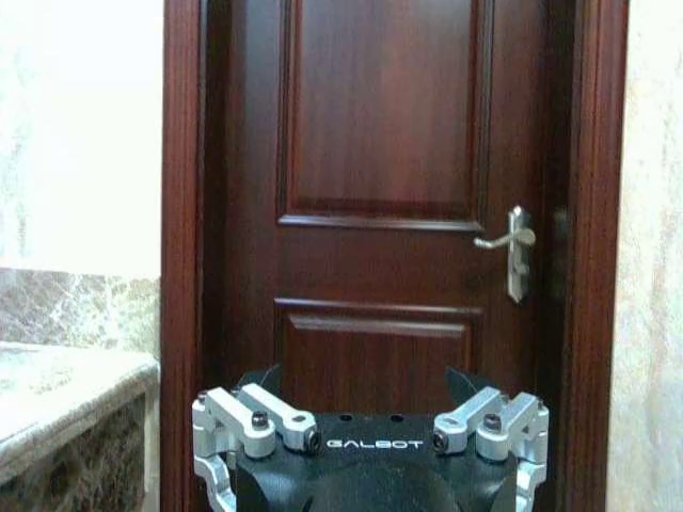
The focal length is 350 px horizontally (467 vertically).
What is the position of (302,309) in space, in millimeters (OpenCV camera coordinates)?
(-98, 78, 732)

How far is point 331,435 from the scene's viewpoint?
0.13 m

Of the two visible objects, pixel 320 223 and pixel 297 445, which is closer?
pixel 297 445

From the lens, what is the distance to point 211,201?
67.5cm

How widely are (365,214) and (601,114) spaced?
43.3cm

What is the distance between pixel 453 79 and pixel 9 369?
34.31 inches

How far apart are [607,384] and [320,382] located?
524mm

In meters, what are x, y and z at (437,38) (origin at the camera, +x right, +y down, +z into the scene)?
(0.182, -0.344, 0.710)

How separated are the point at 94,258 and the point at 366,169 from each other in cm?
54.3

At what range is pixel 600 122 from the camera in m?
0.59

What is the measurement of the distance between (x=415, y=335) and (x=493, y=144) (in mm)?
336

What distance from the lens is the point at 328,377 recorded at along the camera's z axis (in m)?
0.73

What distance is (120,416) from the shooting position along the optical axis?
570 mm

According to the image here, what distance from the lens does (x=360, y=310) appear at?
72.8cm

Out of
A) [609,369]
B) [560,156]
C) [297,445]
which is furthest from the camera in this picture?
[560,156]

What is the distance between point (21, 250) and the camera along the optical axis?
0.65m

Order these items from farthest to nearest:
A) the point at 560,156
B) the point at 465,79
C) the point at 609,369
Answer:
the point at 465,79 → the point at 560,156 → the point at 609,369

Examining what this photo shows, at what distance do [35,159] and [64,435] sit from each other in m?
0.45

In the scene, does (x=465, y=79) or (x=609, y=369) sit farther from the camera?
(x=465, y=79)

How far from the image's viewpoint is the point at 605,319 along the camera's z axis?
590mm

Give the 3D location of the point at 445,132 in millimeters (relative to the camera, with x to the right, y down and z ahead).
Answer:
(200, -198, 713)

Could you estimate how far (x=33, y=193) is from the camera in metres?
0.65
